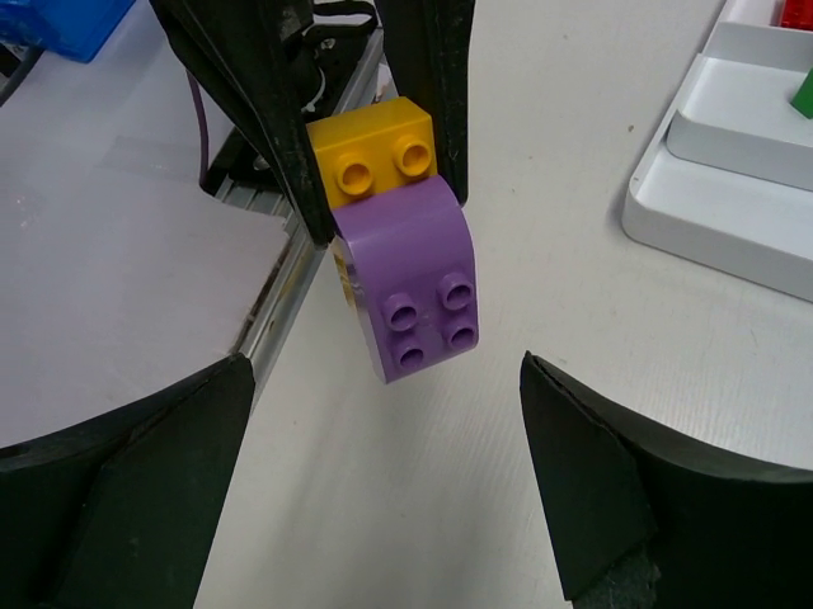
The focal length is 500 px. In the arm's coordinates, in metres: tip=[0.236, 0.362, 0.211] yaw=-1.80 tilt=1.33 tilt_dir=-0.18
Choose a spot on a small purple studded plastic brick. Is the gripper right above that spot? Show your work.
Small purple studded plastic brick: at (404, 241)
Spot straight below the gripper: (385, 367)
Offset right in the picture ≈ 0.012 m
Offset up in the picture ≈ 0.021 m
Picture right, in the arm's axes = (cos(yaw), sin(yaw)) = (cos(-1.80), sin(-1.80)) = (-0.227, -0.974)
Picture up, in the arm's axes = (-sin(yaw), cos(yaw)) = (0.974, -0.227)
Move = offset right × picture right + offset up × picture up = 0.012 × (-0.227, -0.974) + 0.021 × (0.974, -0.227) = (0.018, -0.016) m
Goal = tip + move = (0.236, 0.362) + (0.018, -0.016) = (0.254, 0.346) m
Length of the move = √(0.018² + (-0.016)²) = 0.024 m
Lined up (within 0.02 m)? 0.024 ≥ 0.02, so no
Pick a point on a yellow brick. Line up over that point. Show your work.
Yellow brick: at (374, 149)
Spot straight below the gripper: (385, 367)
Offset right in the picture ≈ 0.008 m (measured in the arm's xy plane; from this camera angle, the point appears left of the landing spot)
Offset up in the picture ≈ 0.042 m
Picture right, in the arm's axes = (cos(yaw), sin(yaw)) = (cos(-1.80), sin(-1.80)) = (-0.227, -0.974)
Picture up, in the arm's axes = (-sin(yaw), cos(yaw)) = (0.974, -0.227)
Move = offset right × picture right + offset up × picture up = 0.008 × (-0.227, -0.974) + 0.042 × (0.974, -0.227) = (0.039, -0.017) m
Goal = tip + move = (0.236, 0.362) + (0.039, -0.017) = (0.275, 0.345) m
Length of the move = √(0.039² + (-0.017)²) = 0.043 m
Lined up before moving (within 0.02 m)? 0.043 ≥ 0.02, so no
